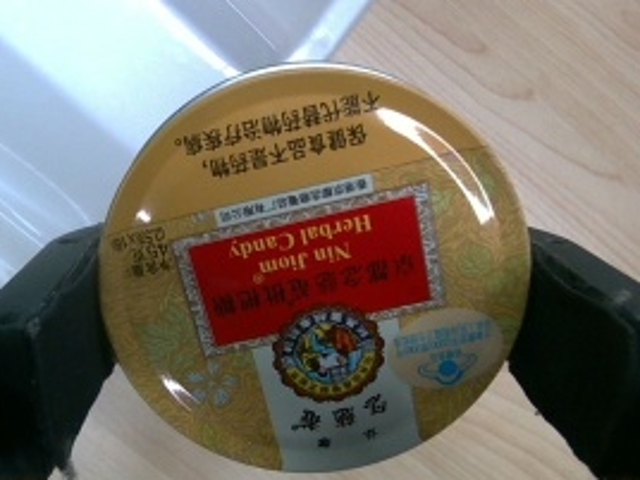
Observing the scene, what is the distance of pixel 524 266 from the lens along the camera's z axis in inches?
3.25

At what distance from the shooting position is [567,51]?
270 millimetres

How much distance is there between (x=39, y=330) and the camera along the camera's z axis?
2.41 inches

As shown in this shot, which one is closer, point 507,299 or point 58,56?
point 507,299

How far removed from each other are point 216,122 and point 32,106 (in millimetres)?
204

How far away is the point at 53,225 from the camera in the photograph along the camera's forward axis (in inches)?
9.32

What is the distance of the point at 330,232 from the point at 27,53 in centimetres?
21.9

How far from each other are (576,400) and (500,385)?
22.3 cm

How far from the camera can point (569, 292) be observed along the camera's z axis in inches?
3.09

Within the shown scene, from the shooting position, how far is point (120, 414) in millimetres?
254

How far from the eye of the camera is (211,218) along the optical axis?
0.074 meters

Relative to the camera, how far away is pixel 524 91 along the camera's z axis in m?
0.269

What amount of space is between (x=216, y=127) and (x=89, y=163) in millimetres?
192

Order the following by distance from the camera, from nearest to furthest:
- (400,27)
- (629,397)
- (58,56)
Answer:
(629,397), (58,56), (400,27)

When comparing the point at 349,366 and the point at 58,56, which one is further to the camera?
the point at 58,56

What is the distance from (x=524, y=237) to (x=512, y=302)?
10mm

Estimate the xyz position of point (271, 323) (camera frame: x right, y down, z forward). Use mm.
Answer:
(-8, 13, 79)

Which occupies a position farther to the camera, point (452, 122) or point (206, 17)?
point (206, 17)

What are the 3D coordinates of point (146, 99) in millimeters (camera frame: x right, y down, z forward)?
(-82, -67, 237)

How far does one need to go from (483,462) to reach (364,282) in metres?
0.253

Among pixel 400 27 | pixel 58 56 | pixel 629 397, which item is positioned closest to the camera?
pixel 629 397

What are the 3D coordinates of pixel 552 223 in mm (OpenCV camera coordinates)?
(118, -9, 280)

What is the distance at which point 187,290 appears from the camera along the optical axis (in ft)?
0.251
